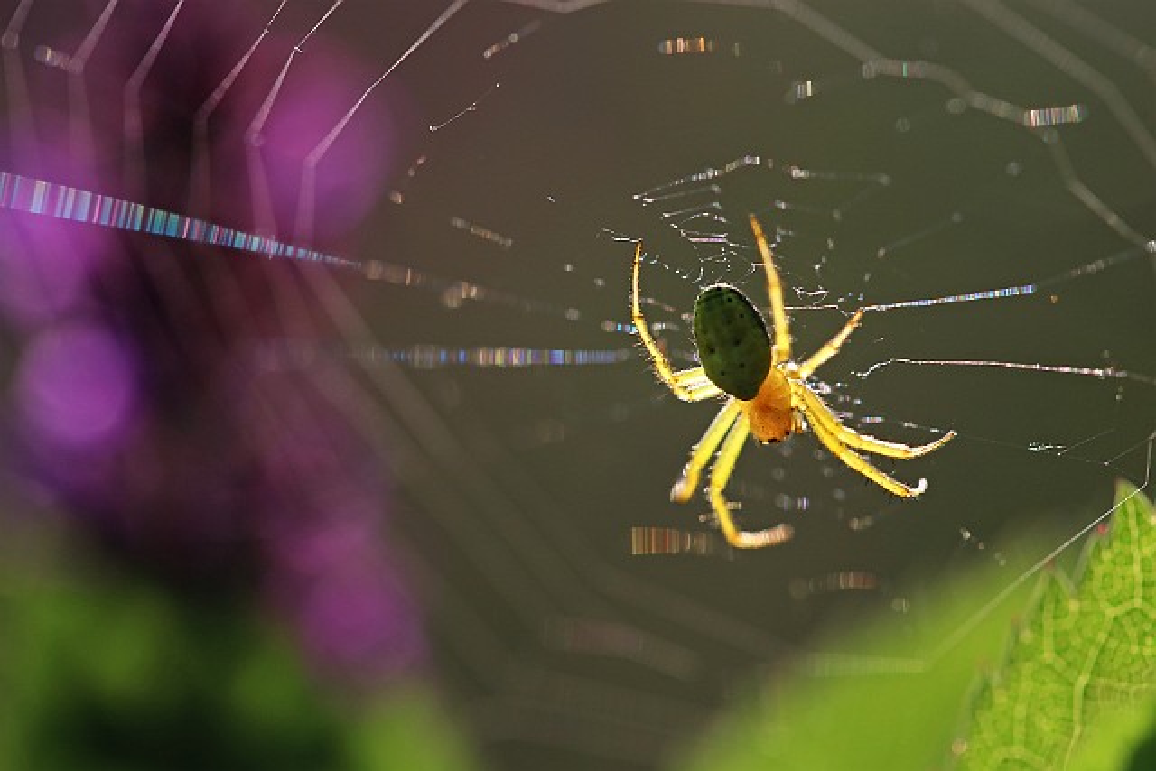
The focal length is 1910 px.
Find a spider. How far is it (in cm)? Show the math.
Location: (761, 396)
Opposite edges: (638, 244), (905, 497)
Size in pixels = √((905 - 638)² + (497 - 244)²) = 368 px
True size ≈ 1.5 cm
Distance = focal length × true size / size in pixels = 1910 × 1.5 / 368 = 7.8 cm
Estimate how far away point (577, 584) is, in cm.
11.6
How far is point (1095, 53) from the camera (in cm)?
11.2
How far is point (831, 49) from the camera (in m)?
0.108
